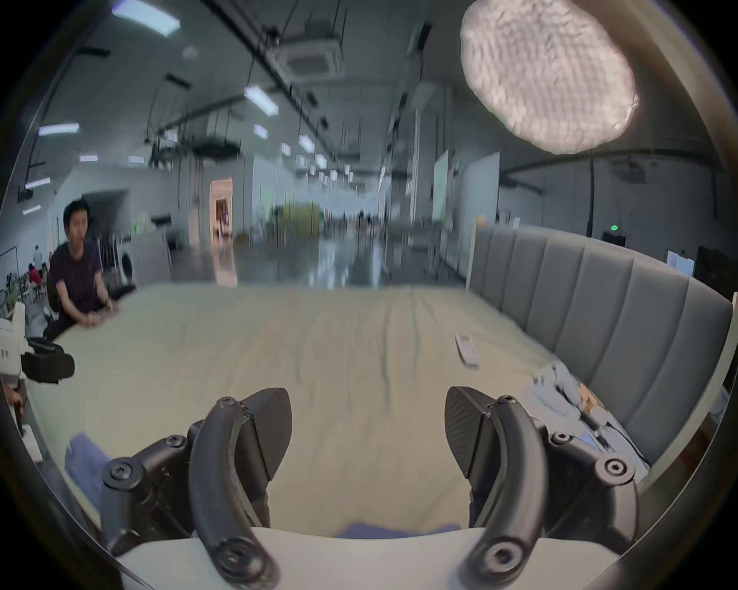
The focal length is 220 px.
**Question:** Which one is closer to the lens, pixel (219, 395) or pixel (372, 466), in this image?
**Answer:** Pixel (372, 466)

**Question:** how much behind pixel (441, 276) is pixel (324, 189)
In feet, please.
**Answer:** Approximately 10.0 ft

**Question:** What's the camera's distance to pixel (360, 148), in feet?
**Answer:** Approximately 19.2 ft

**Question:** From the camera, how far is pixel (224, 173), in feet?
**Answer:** Approximately 17.4 ft

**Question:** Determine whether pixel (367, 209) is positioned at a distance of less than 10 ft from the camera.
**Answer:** No

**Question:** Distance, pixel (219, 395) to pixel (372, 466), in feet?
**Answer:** Approximately 1.1 ft

